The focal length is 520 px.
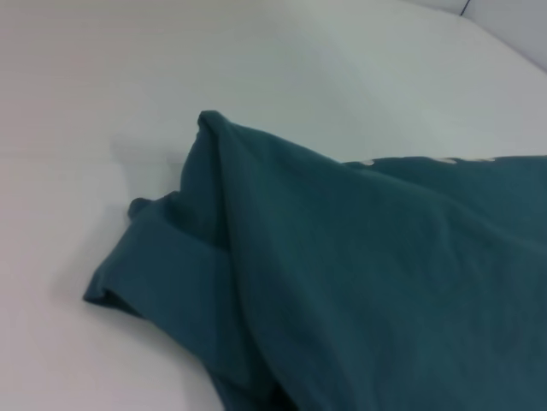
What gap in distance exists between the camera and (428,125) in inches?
21.90

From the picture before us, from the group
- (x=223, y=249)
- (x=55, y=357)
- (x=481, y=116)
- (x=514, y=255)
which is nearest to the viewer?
(x=55, y=357)

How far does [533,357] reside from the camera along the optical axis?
12.24 inches

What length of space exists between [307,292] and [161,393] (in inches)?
3.42

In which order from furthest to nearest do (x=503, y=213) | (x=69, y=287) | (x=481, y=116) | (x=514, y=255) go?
(x=481, y=116), (x=503, y=213), (x=514, y=255), (x=69, y=287)

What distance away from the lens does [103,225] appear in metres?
0.28

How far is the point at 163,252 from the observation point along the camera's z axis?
0.890 ft

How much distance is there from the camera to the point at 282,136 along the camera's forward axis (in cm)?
42.6

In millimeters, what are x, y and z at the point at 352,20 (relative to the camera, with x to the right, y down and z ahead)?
(126, -280, 782)

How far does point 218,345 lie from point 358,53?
0.52 metres

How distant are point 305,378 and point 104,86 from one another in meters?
0.27

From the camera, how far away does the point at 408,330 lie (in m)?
0.28

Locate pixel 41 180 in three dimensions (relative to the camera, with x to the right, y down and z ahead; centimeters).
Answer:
(-12.7, -1.6, 29.4)

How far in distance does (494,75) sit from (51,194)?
2.392ft

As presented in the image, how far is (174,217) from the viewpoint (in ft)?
0.97

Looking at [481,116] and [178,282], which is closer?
[178,282]

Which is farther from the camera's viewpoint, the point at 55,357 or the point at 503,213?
the point at 503,213

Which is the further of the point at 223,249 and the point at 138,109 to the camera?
the point at 138,109

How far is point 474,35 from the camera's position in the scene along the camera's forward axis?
3.256 feet

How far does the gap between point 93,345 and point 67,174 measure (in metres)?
0.12

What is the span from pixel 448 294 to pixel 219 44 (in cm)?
34.8

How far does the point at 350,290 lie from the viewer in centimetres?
29.0

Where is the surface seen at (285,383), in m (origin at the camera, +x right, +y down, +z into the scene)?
(0.008, 0.078, 0.235)
